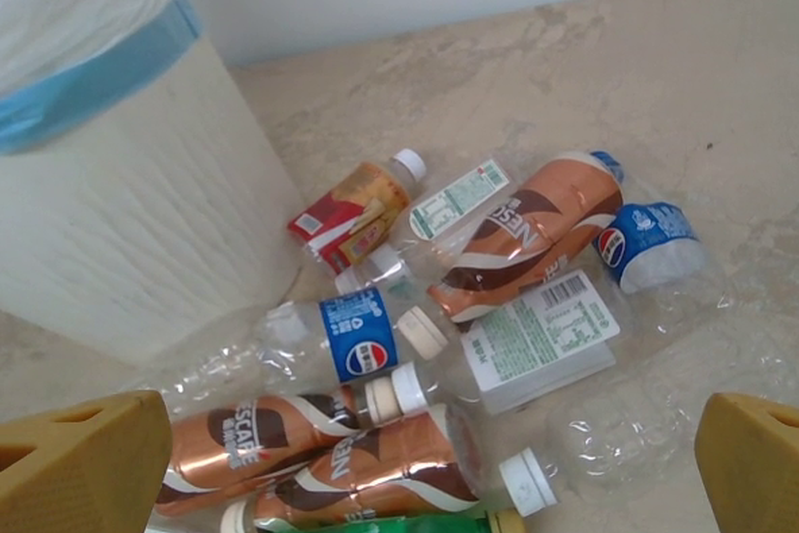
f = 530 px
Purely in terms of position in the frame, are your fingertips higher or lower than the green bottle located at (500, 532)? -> higher
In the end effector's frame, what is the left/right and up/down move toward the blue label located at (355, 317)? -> 0.051 m left, 0.138 m down
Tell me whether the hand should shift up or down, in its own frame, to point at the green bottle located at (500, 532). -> down
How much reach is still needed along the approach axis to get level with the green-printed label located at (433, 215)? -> 0.281 m
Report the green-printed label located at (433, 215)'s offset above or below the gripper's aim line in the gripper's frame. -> 0.095 m down
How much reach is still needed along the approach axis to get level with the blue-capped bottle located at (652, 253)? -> 0.228 m
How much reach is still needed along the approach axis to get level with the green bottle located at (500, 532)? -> 0.108 m
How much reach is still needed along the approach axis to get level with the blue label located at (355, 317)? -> 0.215 m
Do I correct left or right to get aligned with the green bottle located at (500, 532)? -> right
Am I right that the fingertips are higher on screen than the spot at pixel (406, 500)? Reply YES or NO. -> YES
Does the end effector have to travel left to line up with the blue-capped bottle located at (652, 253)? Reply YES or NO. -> NO
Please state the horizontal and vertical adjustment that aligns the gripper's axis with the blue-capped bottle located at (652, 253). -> 0.139 m right, 0.095 m down
